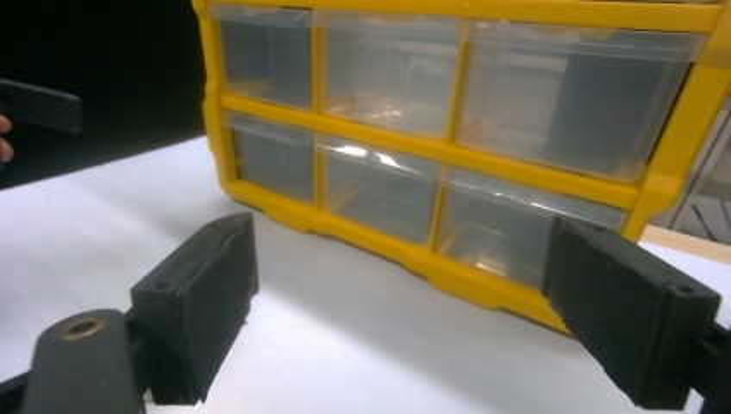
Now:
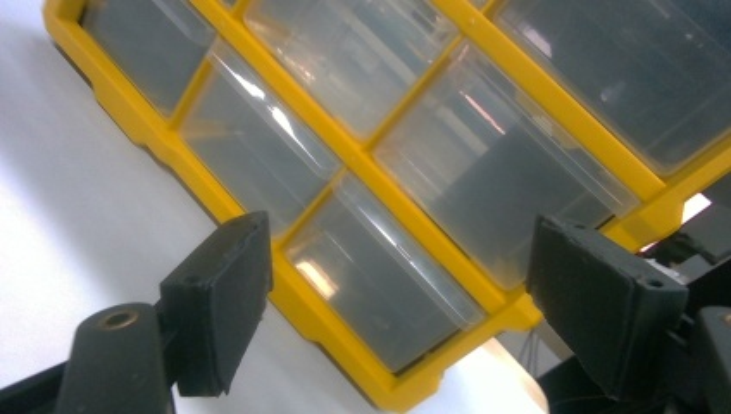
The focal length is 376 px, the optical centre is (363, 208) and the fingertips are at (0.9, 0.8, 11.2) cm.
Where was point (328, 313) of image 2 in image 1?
[499, 281]
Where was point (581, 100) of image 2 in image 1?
out of view
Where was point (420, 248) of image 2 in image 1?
[535, 190]
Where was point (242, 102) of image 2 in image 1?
[353, 164]
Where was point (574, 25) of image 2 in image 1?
out of view
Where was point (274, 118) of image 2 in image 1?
[381, 161]
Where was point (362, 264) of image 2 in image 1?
[509, 232]
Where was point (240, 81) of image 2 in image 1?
[344, 151]
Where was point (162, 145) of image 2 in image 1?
[320, 223]
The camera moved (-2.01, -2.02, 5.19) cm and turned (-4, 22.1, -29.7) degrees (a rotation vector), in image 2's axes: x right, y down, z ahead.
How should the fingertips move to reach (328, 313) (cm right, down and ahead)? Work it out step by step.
Match in image 1: (499, 281)
Lens distortion: small
With the camera's turn undone = (499, 281) rotated by (4, -22.1, 29.7) degrees = (310, 271)
Disparity in y = 271 − 313 = -42 px
Pixels from centre = 271 − 208 = 63 px
Depth = (focal length × move down − pixels from centre × move ahead) ÷ disparity = (376 × (-2.02) − 63 × 5.19) ÷ (-42) = (-759.52 − 326.97) ÷ (-42) = -1086.49 ÷ (-42) = 25.9 cm
Right of the camera = (x − centre x) × depth ÷ focal length = (328 − 363) × 25.9 ÷ 376 = -2.4 cm
Down from the camera = (y − centre y) × depth ÷ focal length = (313 − 208) × 25.9 ÷ 376 = 7.2 cm
Offset = (right, down, depth) − fingertips = (-2.4, 7.2, 25.9) − (0.9, 0.8, 11.2) = (-3.3, 6.4, 14.7) cm
Is that point where the fingertips would close? no
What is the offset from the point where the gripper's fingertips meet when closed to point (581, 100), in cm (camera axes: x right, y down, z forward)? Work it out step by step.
Match in image 1: out of view, so can't triangulate
Estimated depth ≈ 17.9 cm
Right of the camera = (x − centre x) × depth ÷ focal length = (581 − 363) × 17.9 ÷ 376 = 10.4 cm
Down from the camera = (y − centre y) × depth ÷ focal length = (100 − 208) × 17.9 ÷ 376 = -5.1 cm
Offset = (right, down, depth) − fingertips = (10.4, -5.1, 17.9) − (0.9, 0.8, 11.2) = (9.5, -5.9, 6.7) cm
Is that point where the fingertips would close? no
